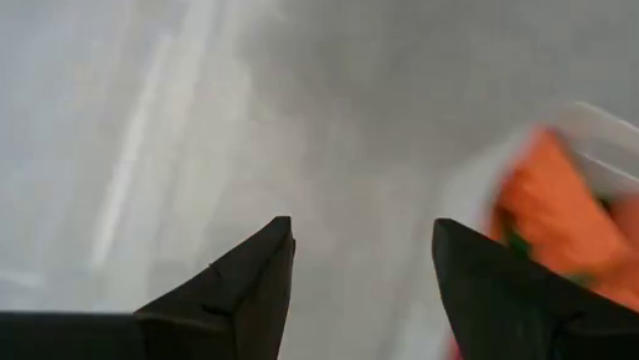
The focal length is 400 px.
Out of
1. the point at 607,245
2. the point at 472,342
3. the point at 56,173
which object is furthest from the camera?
the point at 56,173

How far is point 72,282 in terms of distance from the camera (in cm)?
19.1

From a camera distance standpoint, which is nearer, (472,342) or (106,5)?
(472,342)

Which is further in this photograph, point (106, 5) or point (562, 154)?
point (106, 5)

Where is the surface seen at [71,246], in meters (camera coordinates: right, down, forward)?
(-0.121, 0.032, 0.194)

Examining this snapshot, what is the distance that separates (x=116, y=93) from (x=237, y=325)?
0.614 ft

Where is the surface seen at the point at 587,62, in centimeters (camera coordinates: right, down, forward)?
(18.8, -8.2, 27.9)

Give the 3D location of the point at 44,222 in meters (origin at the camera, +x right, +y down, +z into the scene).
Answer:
(-0.134, 0.021, 0.193)

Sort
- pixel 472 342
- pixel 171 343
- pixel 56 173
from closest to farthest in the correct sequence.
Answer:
pixel 171 343
pixel 472 342
pixel 56 173

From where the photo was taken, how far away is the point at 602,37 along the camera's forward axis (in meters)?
0.286

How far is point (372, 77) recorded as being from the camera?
0.242m

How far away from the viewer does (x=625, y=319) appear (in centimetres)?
5.8

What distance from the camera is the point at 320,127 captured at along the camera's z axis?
9.06 inches

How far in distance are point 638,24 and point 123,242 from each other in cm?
37.9

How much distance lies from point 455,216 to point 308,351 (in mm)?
107

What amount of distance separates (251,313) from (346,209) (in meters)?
0.159

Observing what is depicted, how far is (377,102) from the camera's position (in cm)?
24.0

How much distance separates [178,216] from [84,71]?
0.301 ft

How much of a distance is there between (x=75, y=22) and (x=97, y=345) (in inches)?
9.04

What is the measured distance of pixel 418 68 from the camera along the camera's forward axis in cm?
25.0

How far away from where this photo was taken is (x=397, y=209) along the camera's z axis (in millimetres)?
232

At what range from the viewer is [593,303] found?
63 mm
